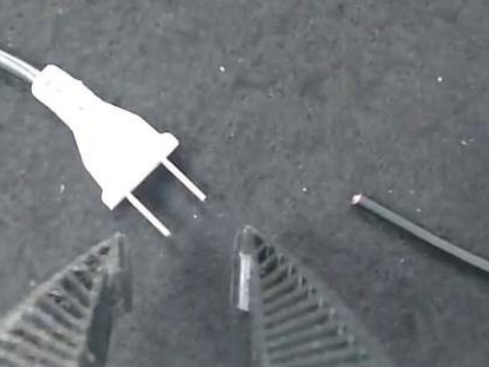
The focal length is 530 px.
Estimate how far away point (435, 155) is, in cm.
14.3
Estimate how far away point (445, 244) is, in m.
0.140
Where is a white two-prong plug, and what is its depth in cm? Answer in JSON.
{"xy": [121, 148], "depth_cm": 13.6}
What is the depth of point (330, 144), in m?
0.144
